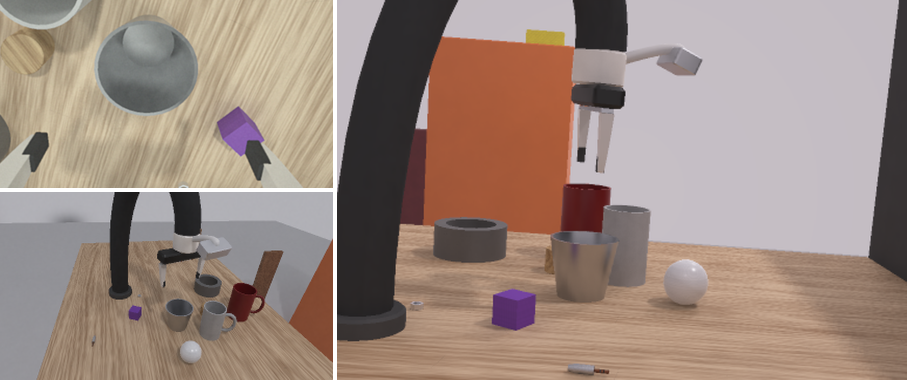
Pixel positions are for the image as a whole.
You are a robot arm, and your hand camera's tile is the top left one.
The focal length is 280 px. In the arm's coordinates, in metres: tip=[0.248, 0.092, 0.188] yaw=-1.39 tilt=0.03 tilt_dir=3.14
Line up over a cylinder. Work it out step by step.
Cylinder: pixel (27, 49)
Where the gripper would land: (152, 44)
Error right in the image: about -0.120 m
Error up in the image: about 0.000 m
Image right, in the arm's axes = (cos(yaw), sin(yaw)) = (cos(-1.39), sin(-1.39)) = (0.180, -0.984)
Image up, in the arm's axes = (-sin(yaw), cos(yaw)) = (0.984, 0.180)
Move = error right * image right + error up * image up = -0.120 * (0.180, -0.984) + 0.000 * (0.984, 0.180) = (-0.022, 0.118) m
New position = tip + move = (0.248, 0.092) + (-0.022, 0.118) = (0.226, 0.210) m
Length of the move = sqrt((-0.022)^2 + 0.118^2) = 0.120 m
Lined up before the move (within 0.02 m)? 0.120 >= 0.02, so no
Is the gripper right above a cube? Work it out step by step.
Cube: pixel (238, 130)
Where the gripper would land: (152, 44)
Error right in the image: about 0.098 m
Error up in the image: about -0.084 m
Image right, in the arm's axes = (cos(yaw), sin(yaw)) = (cos(-1.39), sin(-1.39)) = (0.180, -0.984)
Image up, in the arm's axes = (-sin(yaw), cos(yaw)) = (0.984, 0.180)
Move = error right * image right + error up * image up = 0.098 * (0.180, -0.984) + (-0.084) * (0.984, 0.180) = (-0.065, -0.112) m
New position = tip + move = (0.248, 0.092) + (-0.065, -0.112) = (0.183, -0.020) m
Length of the move = sqrt((-0.065)^2 + (-0.112)^2) = 0.129 m
Lined up (within 0.02 m)? 0.129 >= 0.02, so no
